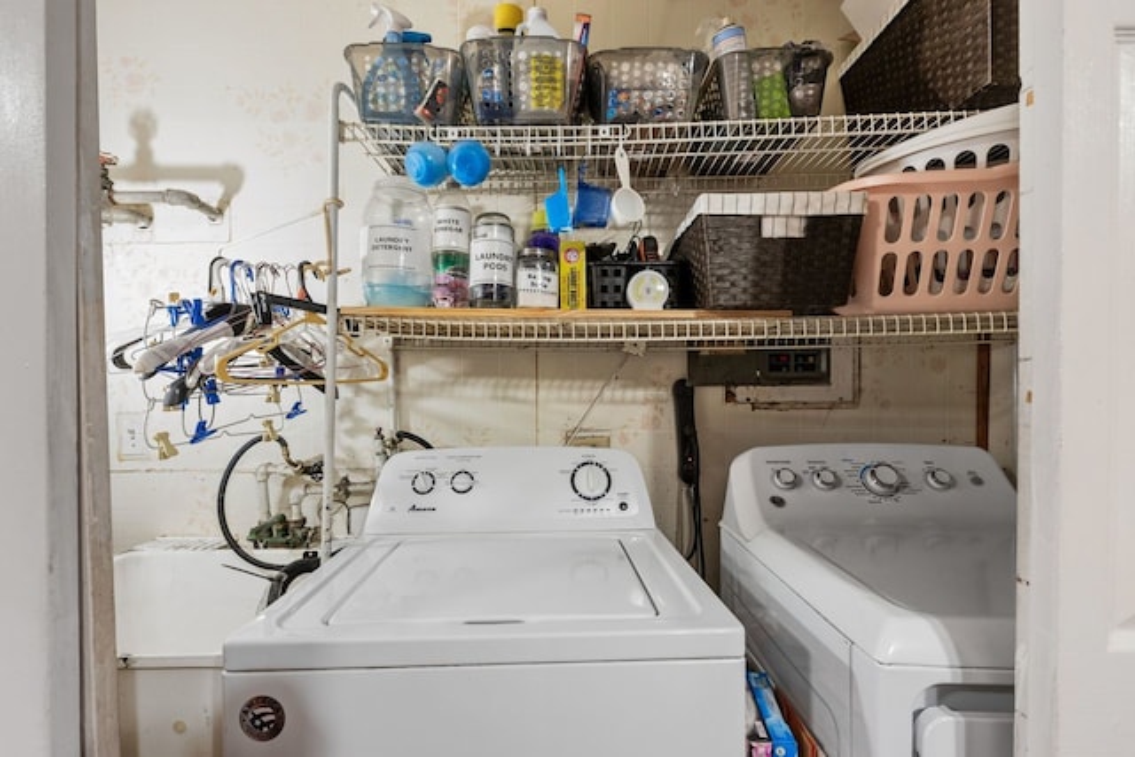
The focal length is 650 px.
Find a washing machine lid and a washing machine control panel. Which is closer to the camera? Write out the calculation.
Washing machine lid: at (493, 605), depth ≈ 99.3 cm
Washing machine control panel: at (508, 490), depth ≈ 140.1 cm
Comparison: 99.3 < 140.1
Answer: washing machine lid
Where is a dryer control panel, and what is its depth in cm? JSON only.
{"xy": [868, 486], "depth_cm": 141.5}
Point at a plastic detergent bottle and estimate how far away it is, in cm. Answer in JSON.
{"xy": [396, 245], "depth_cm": 135.8}
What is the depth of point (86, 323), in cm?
65.9
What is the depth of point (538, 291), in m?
1.363
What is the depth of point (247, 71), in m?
1.669
